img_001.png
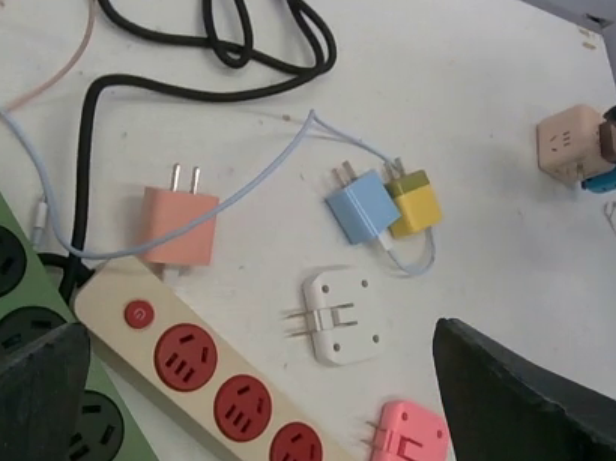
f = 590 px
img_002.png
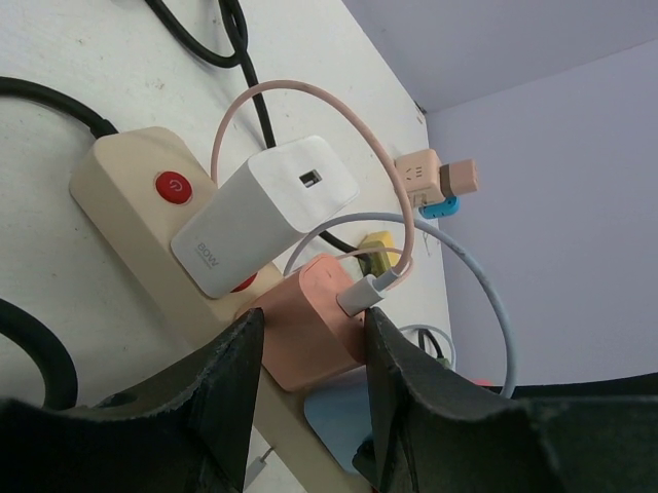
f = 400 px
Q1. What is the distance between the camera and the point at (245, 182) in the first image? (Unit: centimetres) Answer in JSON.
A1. {"value_cm": 40.5}

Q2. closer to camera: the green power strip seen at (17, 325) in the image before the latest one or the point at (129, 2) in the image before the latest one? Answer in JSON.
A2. {"value": "green power strip seen at (17, 325) in the image before the latest one"}

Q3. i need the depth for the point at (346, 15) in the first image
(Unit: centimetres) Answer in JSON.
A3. {"value_cm": 50.6}

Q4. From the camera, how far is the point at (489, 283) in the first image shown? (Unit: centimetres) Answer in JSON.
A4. {"value_cm": 52.5}

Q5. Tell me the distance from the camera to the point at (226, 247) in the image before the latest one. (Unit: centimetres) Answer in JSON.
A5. {"value_cm": 38.3}

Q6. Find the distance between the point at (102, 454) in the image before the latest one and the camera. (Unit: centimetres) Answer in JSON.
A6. {"value_cm": 25.8}

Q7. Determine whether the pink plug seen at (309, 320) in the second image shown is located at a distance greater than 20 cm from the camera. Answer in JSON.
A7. {"value": false}

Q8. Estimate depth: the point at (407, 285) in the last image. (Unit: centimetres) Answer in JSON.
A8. {"value_cm": 53.4}

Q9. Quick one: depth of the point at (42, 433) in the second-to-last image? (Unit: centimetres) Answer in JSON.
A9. {"value_cm": 11.6}

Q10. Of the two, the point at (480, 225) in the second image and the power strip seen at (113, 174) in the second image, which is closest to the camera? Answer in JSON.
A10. {"value": "power strip seen at (113, 174) in the second image"}

